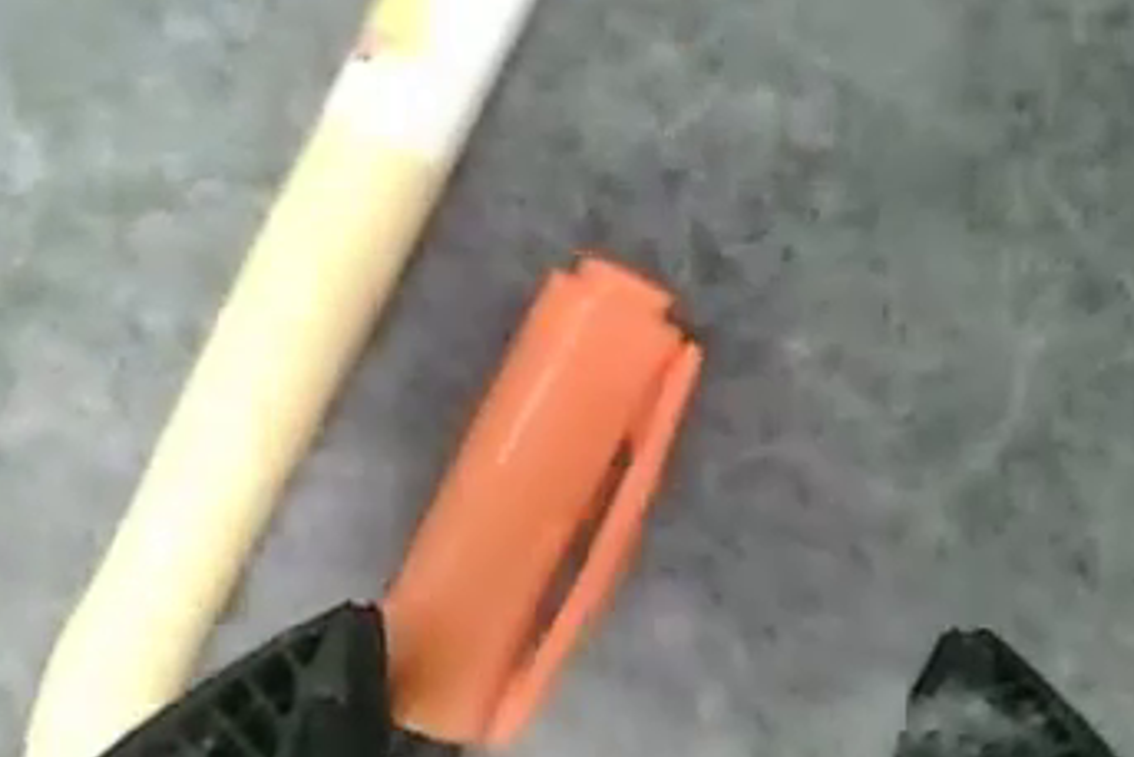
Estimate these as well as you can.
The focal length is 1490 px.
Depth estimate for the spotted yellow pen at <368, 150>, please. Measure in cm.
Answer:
12.3 centimetres
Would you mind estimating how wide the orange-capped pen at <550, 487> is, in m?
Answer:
0.017 metres
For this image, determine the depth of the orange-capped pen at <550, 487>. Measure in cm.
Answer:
12.4 centimetres
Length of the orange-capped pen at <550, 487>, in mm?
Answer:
43 millimetres
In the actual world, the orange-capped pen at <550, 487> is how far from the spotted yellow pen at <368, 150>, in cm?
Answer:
3.2 centimetres
